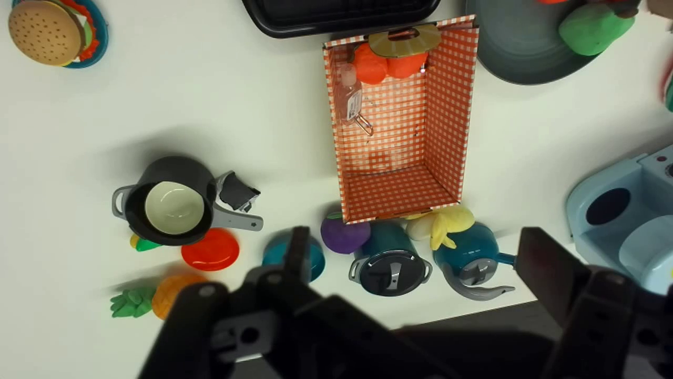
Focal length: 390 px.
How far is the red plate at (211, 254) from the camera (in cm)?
69.8
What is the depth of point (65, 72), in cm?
48.3
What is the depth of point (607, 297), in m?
0.10
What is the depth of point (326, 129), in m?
0.58
